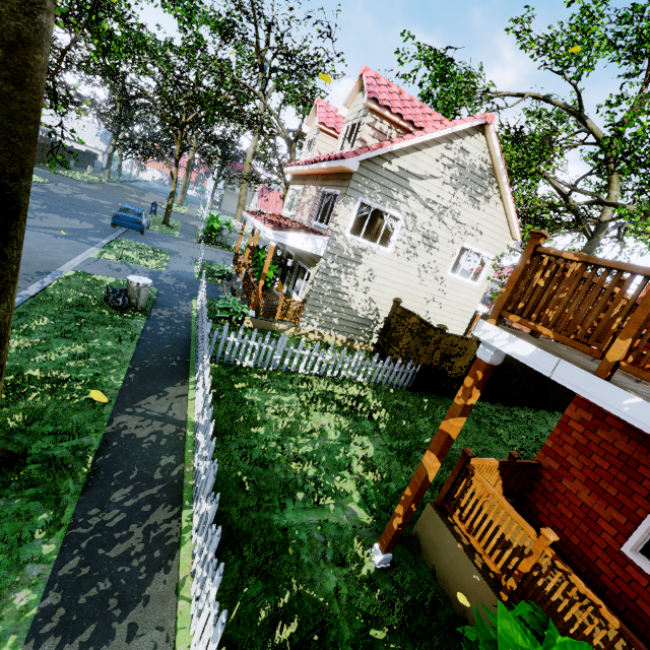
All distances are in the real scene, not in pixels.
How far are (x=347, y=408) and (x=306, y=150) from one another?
1411cm

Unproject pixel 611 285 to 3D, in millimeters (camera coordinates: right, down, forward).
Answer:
(2497, -340, 2828)

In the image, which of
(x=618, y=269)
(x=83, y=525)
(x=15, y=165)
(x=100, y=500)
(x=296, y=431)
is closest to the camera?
(x=618, y=269)

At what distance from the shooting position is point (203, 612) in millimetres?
3064

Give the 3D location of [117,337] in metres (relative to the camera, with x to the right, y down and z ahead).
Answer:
(-5.20, 0.32, 8.13)

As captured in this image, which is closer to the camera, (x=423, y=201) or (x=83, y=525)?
(x=83, y=525)

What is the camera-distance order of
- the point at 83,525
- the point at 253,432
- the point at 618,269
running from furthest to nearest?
the point at 253,432, the point at 83,525, the point at 618,269

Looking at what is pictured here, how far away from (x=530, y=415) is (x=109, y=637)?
14.7 m

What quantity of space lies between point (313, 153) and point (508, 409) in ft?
46.2

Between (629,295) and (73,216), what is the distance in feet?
78.6

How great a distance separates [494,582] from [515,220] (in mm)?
13266

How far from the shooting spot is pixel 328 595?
3.99 meters

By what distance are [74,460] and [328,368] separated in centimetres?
703

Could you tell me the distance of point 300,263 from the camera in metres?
13.6

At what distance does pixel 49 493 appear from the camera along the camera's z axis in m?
4.16

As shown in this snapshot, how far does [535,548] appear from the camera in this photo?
12.4 feet

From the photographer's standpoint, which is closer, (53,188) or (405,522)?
(405,522)

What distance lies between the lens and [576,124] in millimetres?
29797

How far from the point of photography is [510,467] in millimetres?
5348

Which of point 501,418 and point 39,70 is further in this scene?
point 501,418

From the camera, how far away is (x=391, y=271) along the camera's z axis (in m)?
12.7

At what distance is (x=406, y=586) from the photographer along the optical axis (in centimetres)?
448

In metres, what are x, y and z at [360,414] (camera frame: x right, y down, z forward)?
(0.90, 2.32, 8.38)
